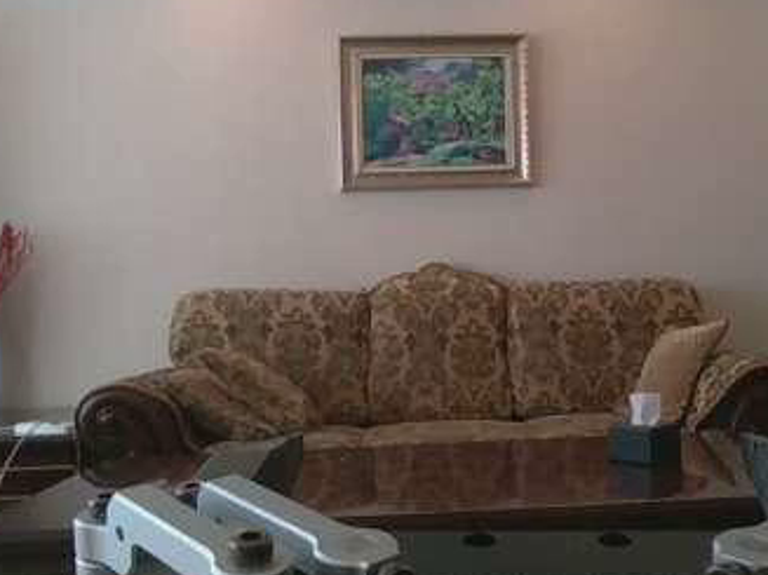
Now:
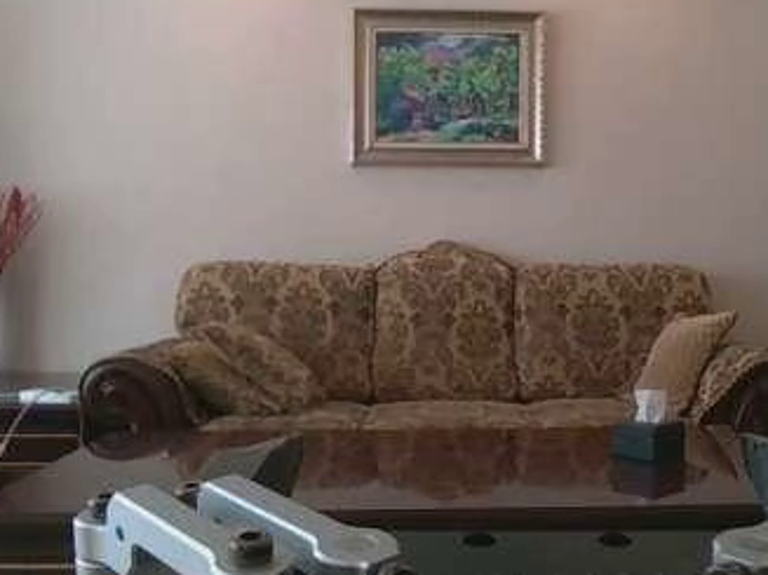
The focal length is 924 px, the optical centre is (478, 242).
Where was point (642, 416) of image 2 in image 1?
[638, 419]
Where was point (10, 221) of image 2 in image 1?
[2, 257]
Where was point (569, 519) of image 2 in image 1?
[569, 518]
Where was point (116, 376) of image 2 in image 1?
[112, 404]
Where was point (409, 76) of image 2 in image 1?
[396, 101]
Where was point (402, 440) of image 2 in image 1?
[400, 458]
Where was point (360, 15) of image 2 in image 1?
[346, 43]
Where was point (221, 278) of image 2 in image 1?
[215, 306]
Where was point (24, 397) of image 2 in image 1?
[20, 430]
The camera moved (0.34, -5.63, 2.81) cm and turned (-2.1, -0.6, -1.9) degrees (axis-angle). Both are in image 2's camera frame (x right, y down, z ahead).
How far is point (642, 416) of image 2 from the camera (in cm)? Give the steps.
Same point in image 1: (638, 419)
Lens distortion: small
Corrected for the turn = (638, 419) rotated by (2.1, 0.6, 1.9) degrees = (642, 390)
Shift in y = 390 - 416 = -26 px
Pixels from centre = 390 - 242 = 148 px
Depth = (focal length · move down - pixels from centre · move ahead) / shift = (924 · (-5.63) - 148 · 2.81) / (-26) = (-5202.12 - 415.88) / (-26) = -5618 / (-26) = 216.1 cm
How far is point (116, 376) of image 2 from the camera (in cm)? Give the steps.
Same point in image 1: (112, 404)
Lens distortion: small
Corrected for the turn = (112, 404) rotated by (2.1, 0.6, 1.9) degrees = (121, 357)
Shift in y = 357 - 376 = -19 px
Pixels from centre = 357 - 242 = 115 px
Depth = (focal length · move down - pixels from centre · move ahead) / shift = (924 · (-5.63) - 115 · 2.81) / (-19) = (-5202.12 - 323.15) / (-19) = -5525.27 / (-19) = 290.8 cm
